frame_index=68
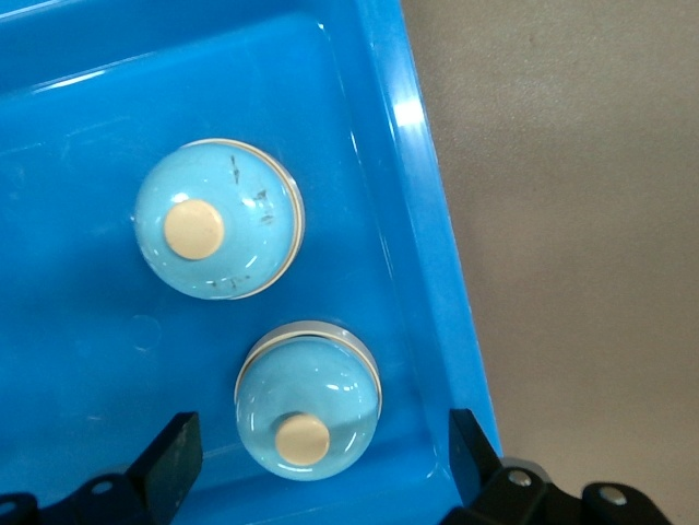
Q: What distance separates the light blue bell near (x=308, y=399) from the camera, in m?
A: 0.159
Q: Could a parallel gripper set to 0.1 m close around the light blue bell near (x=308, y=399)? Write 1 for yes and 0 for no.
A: 1
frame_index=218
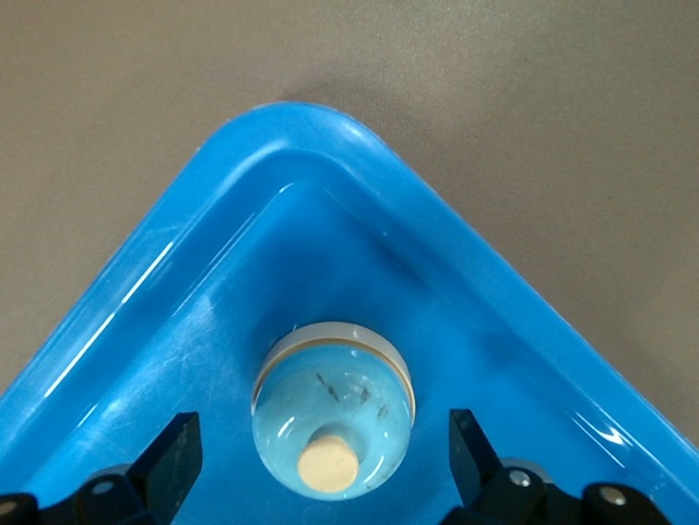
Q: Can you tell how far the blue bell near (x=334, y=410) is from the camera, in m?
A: 0.139
